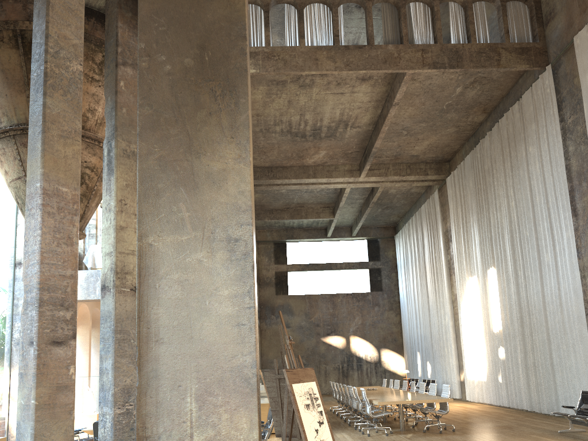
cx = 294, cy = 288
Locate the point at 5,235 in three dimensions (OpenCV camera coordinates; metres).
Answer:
(-14.88, -2.73, 26.02)

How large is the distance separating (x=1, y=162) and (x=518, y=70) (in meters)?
13.0

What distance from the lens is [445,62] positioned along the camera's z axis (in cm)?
1271

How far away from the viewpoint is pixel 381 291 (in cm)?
2883

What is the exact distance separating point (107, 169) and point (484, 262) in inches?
536

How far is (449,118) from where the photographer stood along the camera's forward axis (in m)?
16.5

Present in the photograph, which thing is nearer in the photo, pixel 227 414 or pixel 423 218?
pixel 227 414

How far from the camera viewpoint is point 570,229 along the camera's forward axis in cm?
1190

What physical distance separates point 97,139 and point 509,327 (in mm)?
12641

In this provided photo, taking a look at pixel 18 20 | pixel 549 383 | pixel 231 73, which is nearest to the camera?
pixel 231 73

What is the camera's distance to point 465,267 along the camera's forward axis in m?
18.3

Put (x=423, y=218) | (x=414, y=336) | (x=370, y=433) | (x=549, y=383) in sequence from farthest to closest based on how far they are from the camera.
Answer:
(x=414, y=336), (x=423, y=218), (x=549, y=383), (x=370, y=433)

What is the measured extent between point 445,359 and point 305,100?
11982mm

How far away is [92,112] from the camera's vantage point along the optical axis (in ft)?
23.2

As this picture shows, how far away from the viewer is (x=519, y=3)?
44.1ft

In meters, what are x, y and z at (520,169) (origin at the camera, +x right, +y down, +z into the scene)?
(6.31, -3.33, 14.06)

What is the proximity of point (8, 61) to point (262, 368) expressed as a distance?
74.3 feet

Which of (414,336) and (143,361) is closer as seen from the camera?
(143,361)

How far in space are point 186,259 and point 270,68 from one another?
9.37m

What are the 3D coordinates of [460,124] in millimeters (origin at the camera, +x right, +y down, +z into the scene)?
(5600, -5501, 16942)

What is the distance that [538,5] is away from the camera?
13.1 m

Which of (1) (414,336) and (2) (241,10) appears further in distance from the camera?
(1) (414,336)

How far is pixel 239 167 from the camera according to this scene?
16.0ft
